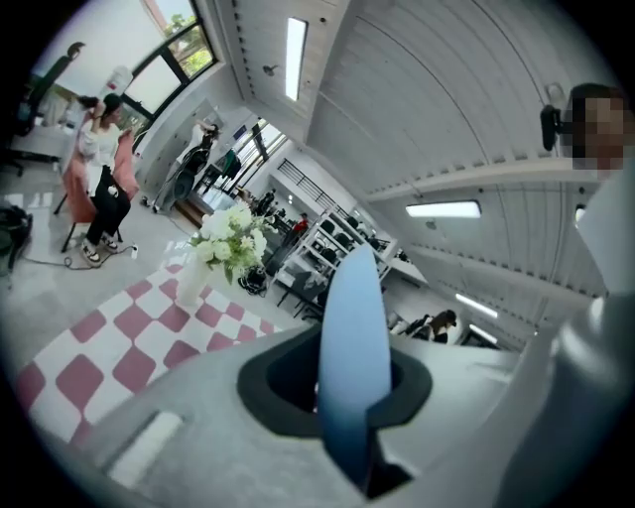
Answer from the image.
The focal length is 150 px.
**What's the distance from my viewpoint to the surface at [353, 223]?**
3.25m

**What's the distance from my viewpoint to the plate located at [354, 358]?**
0.07m

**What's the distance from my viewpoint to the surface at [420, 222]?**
2.95m

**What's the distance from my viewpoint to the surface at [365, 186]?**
3.31m

